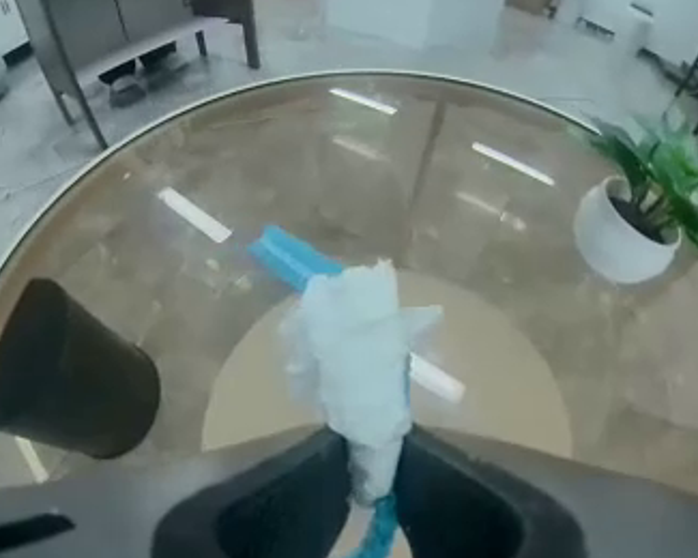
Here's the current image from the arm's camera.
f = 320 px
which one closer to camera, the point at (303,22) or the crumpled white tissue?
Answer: The crumpled white tissue.
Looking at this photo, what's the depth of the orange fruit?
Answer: I don't see the orange fruit anywhere in the frame.
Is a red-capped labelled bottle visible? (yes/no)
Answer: No.
